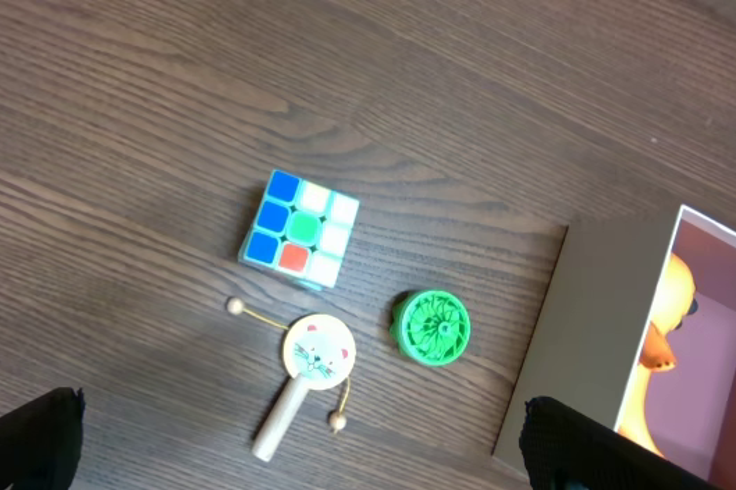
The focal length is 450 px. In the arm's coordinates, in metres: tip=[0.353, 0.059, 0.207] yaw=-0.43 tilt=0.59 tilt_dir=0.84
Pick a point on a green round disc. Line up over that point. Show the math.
Green round disc: pixel (432, 320)
Where the gripper would land: (240, 335)
Gap right in the picture ≈ 0.128 m
Gap up in the picture ≈ 0.011 m
Picture right, in the arm's axes = (cos(yaw), sin(yaw)) = (cos(-0.43), sin(-0.43)) = (0.909, -0.417)
Picture up, in the arm's axes = (-sin(yaw), cos(yaw)) = (0.417, 0.909)
Move = gap right × picture right + gap up × picture up = 0.128 × (0.909, -0.417) + 0.011 × (0.417, 0.909) = (0.121, -0.043) m
Target = tip + move = (0.353, 0.059) + (0.121, -0.043) = (0.474, 0.016) m
Distance to move = √(0.121² + (-0.043)²) = 0.128 m
Lined up before the move (within 0.02 m)? 0.128 ≥ 0.02, so no
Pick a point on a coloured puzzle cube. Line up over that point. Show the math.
Coloured puzzle cube: pixel (301, 228)
Where the gripper would land: (240, 335)
Gap right in the picture ≈ 0.029 m
Gap up in the picture ≈ 0.065 m
Picture right, in the arm's axes = (cos(yaw), sin(yaw)) = (cos(-0.43), sin(-0.43)) = (0.909, -0.417)
Picture up, in the arm's axes = (-sin(yaw), cos(yaw)) = (0.417, 0.909)
Move = gap right × picture right + gap up × picture up = 0.029 × (0.909, -0.417) + 0.065 × (0.417, 0.909) = (0.053, 0.047) m
Target = tip + move = (0.353, 0.059) + (0.053, 0.047) = (0.406, 0.106) m
Distance to move = √(0.053² + 0.047²) = 0.071 m
Lined up before the move (within 0.02 m)? 0.071 ≥ 0.02, so no
